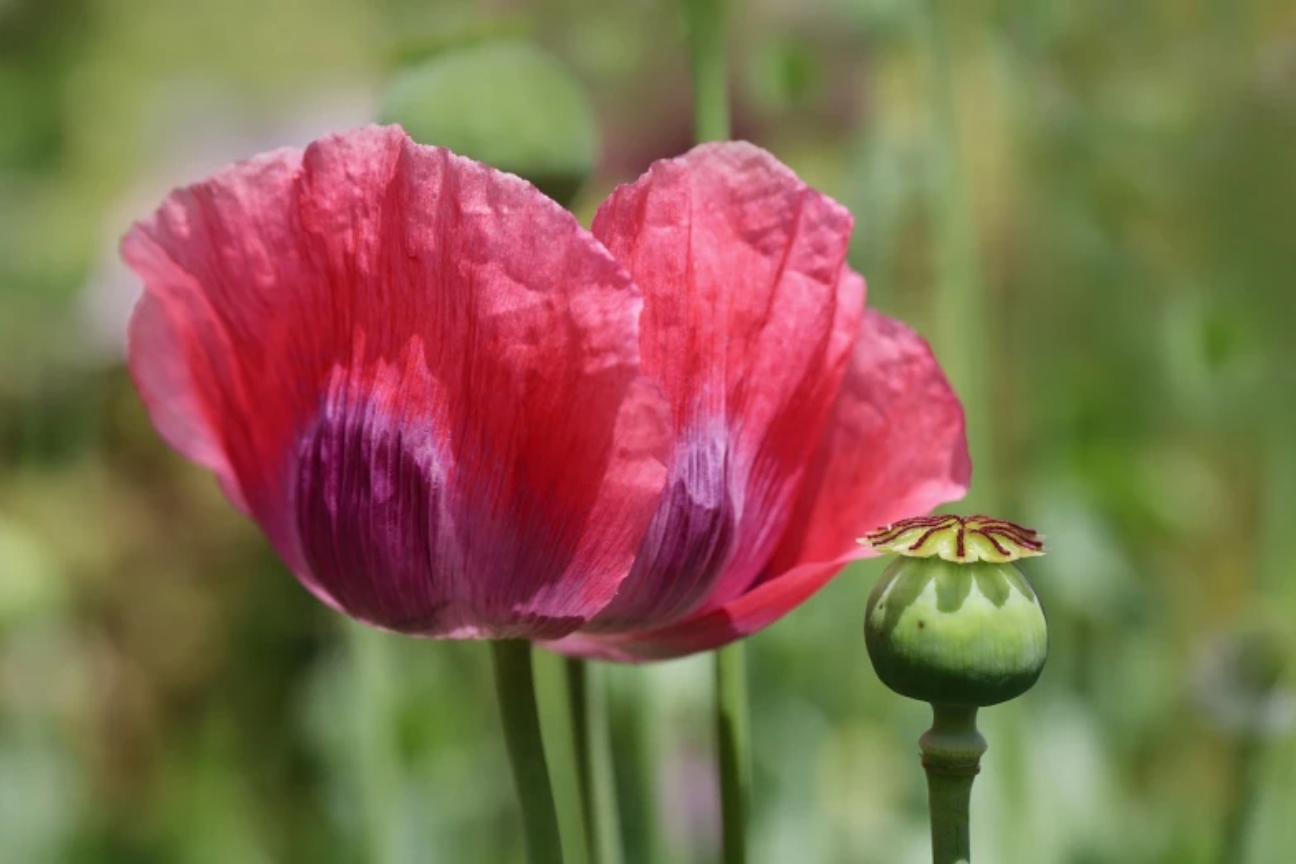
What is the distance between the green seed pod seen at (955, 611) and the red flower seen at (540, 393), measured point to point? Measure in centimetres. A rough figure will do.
About 7cm.

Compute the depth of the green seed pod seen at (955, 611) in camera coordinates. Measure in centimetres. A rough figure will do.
About 30cm.

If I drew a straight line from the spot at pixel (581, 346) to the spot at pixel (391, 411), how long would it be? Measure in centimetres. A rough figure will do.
About 3cm.

